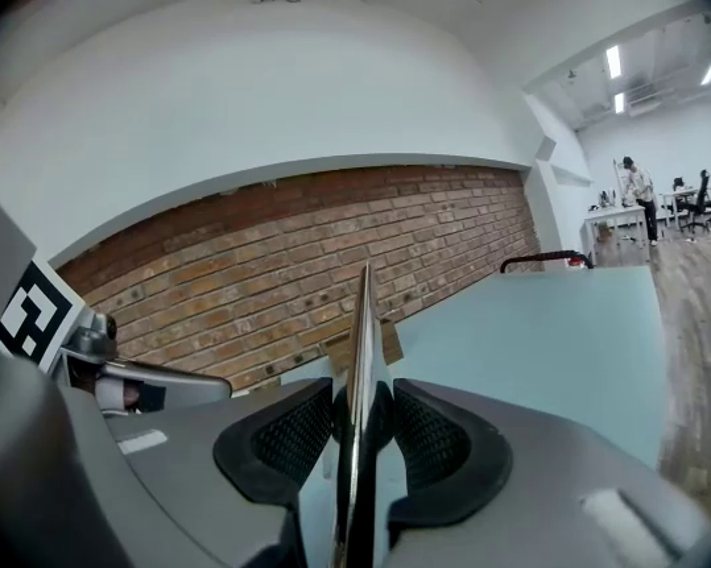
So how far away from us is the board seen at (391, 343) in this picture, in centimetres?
50.8 centimetres
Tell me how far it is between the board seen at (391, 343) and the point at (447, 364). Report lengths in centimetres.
15.3 centimetres
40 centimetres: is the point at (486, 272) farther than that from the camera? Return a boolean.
true
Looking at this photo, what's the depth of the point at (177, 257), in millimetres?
543 millimetres
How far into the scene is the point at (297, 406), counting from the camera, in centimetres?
6.9 centimetres
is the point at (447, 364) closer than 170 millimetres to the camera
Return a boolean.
false
